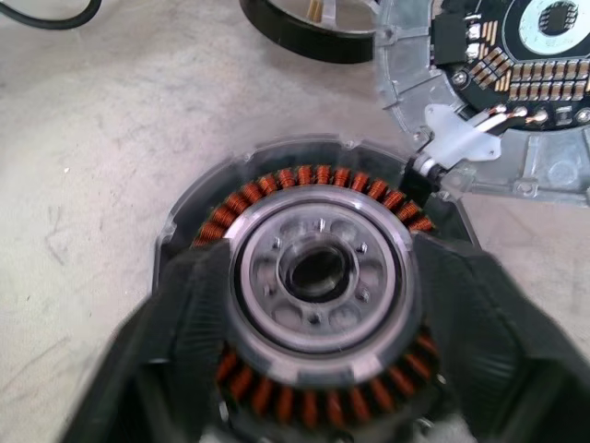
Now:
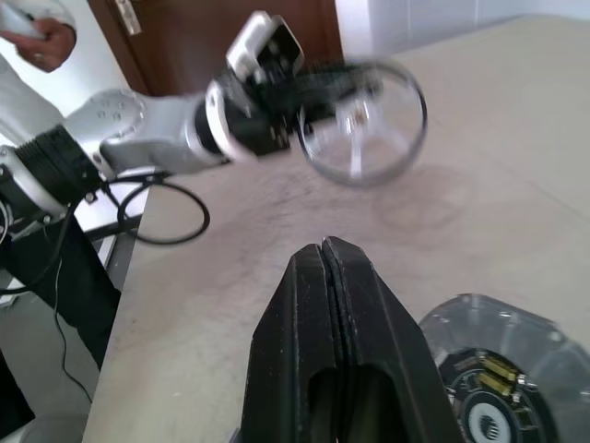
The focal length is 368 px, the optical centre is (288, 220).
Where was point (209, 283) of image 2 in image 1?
[119, 40]
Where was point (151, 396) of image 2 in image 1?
[27, 173]
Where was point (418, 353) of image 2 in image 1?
on the gripper
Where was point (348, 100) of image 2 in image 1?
out of view
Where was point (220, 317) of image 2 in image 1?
[134, 81]
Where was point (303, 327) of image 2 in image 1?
on the gripper
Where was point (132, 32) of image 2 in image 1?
out of view
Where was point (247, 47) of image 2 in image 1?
out of view
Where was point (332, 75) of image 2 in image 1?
out of view
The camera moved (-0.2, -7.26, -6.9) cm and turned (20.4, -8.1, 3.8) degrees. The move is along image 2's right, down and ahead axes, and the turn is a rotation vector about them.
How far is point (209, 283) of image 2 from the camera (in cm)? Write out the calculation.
Same point in image 1: (119, 40)
Lens distortion: small
With the camera's turn undone = (119, 40) rotated by (-20.4, 8.1, -3.8) degrees = (185, 197)
Disparity in y = 197 - 283 = -86 px
Pixels from centre = 197 - 220 = -23 px
Depth = (focal length · move down - pixels from centre · move ahead) / disparity = (368 · (-7.26) - (-23) · (-6.9)) / (-86) = (-2671.68 - 158.7) / (-86) = -2830.38 / (-86) = 32.9 cm
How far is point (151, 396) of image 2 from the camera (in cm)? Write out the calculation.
Same point in image 1: (27, 173)
Lens distortion: small
With the camera's turn undone = (27, 173) rotated by (-20.4, 8.1, -3.8) degrees = (95, 319)
Disparity in y = 319 - 396 = -77 px
Pixels from centre = 319 - 220 = 99 px
Depth = (focal length · move down - pixels from centre · move ahead) / disparity = (368 · (-7.26) - 99 · (-6.9)) / (-77) = (-2671.68 - (-683.1)) / (-77) = -1988.58 / (-77) = 25.8 cm
